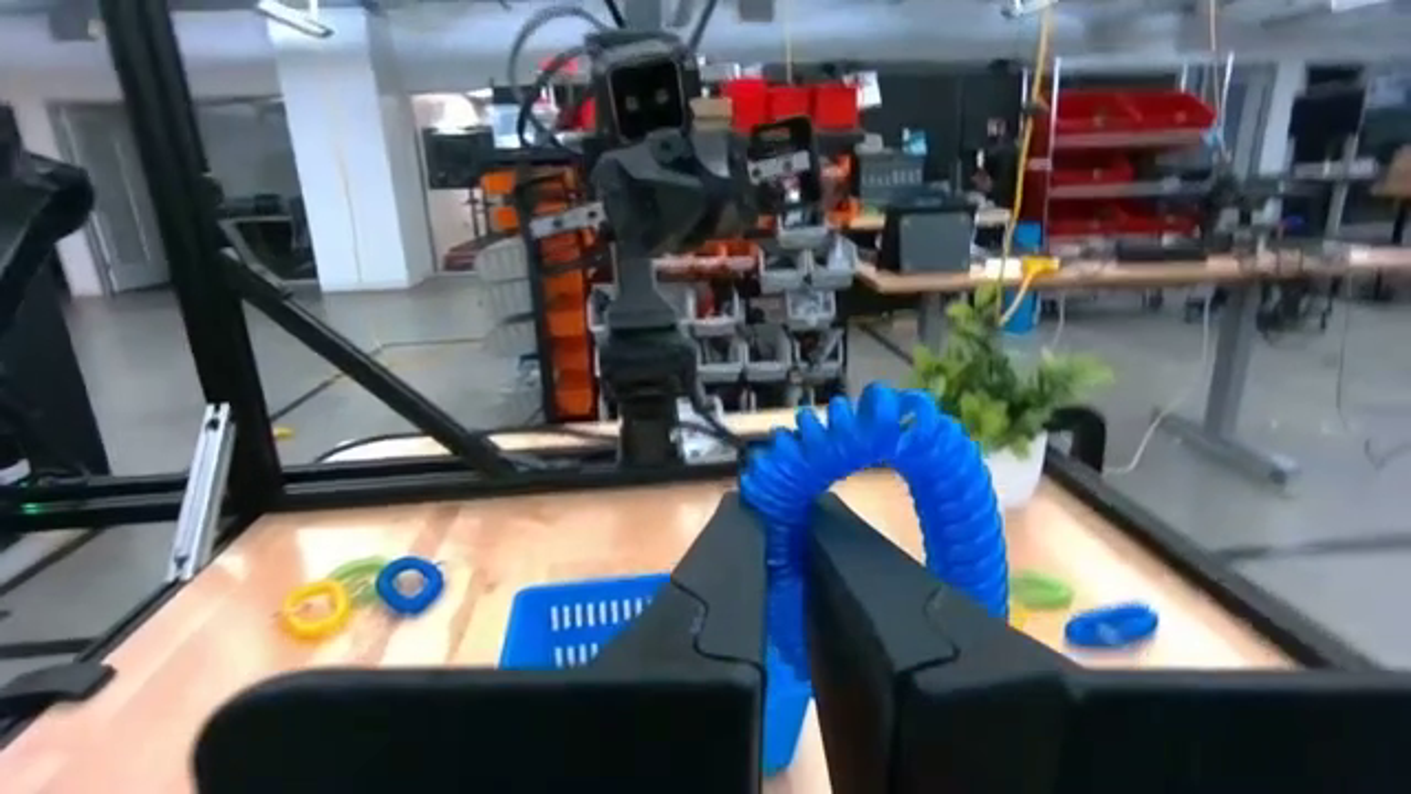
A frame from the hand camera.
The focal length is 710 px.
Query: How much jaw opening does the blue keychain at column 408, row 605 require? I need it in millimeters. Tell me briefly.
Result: The blue keychain at column 408, row 605 measures 40 mm across.
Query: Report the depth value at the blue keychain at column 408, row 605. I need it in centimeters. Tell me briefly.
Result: The depth of the blue keychain at column 408, row 605 is 48.3 cm.
